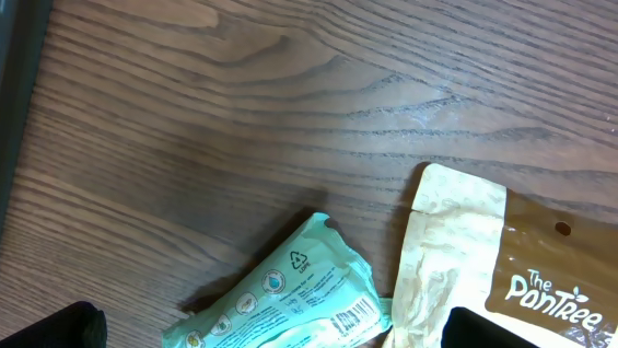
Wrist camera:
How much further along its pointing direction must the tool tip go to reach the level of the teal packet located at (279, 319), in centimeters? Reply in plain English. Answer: The gripper's remaining advance to be level with the teal packet located at (279, 319) is 7.4 cm.
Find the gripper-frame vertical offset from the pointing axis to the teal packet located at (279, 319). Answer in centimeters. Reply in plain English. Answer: In gripper coordinates, the vertical correction needed to align with the teal packet located at (279, 319) is 7.2 cm down.
